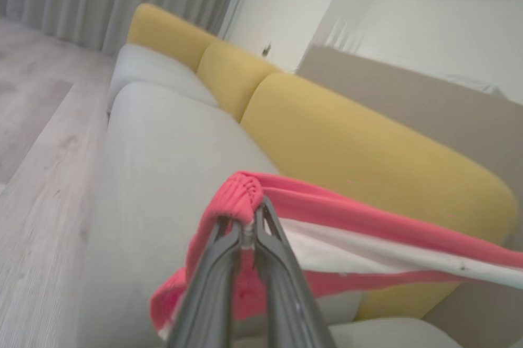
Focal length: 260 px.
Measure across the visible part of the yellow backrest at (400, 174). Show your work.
True span ≈ 112.3 cm
Endpoints: (248, 106), (513, 226)
Span in pixels = sqrt((513 - 248)^2 + (226 - 106)^2) = 291 px
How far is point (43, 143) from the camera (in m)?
1.026
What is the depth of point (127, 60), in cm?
148.0
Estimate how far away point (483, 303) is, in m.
0.676
